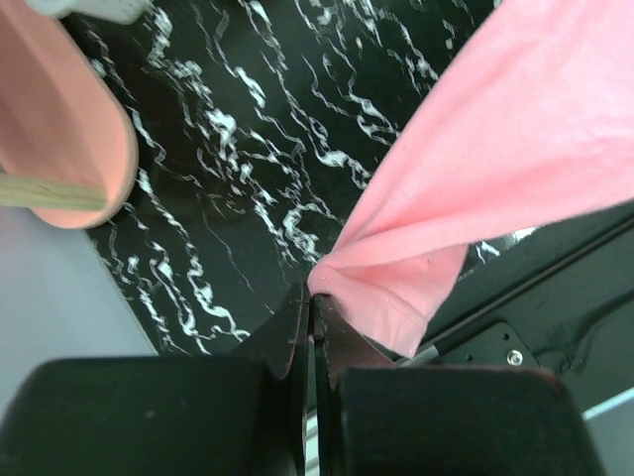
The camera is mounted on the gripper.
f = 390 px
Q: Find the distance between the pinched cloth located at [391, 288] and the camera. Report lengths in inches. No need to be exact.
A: ~6 inches
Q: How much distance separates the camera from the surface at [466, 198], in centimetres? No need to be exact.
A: ~19 centimetres
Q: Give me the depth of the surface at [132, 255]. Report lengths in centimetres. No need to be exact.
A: ~48 centimetres
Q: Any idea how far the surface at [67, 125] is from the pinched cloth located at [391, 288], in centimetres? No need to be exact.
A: ~48 centimetres
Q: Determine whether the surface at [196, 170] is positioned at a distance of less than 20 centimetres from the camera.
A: No
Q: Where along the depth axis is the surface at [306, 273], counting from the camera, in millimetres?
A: ~426 millimetres
